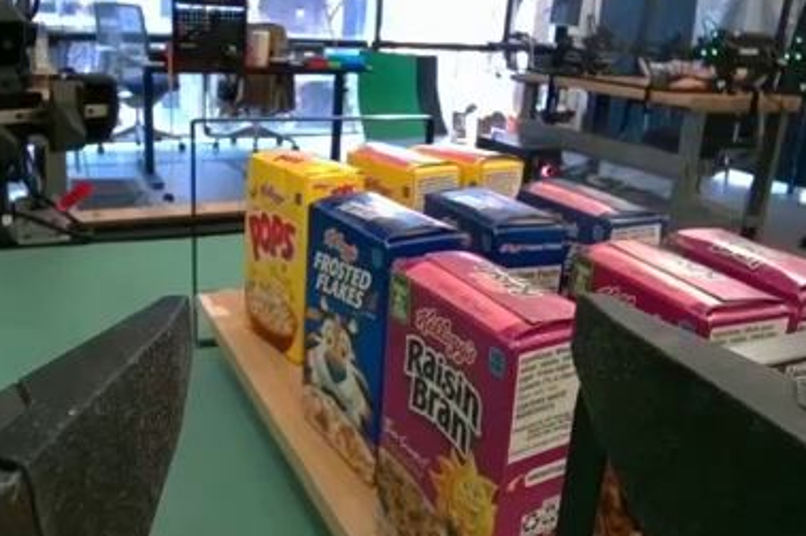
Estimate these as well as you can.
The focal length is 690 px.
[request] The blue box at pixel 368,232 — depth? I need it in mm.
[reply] 318 millimetres.
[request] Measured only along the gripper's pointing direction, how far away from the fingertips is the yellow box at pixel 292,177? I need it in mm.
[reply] 312 millimetres.
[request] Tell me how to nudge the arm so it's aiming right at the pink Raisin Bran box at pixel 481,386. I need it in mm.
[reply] 38 millimetres to the right, 76 millimetres down.
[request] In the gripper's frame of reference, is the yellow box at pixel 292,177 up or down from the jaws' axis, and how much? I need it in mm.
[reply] 69 millimetres down.
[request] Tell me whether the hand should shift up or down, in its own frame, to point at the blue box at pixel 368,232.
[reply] Down.
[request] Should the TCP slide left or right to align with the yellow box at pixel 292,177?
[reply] Left.
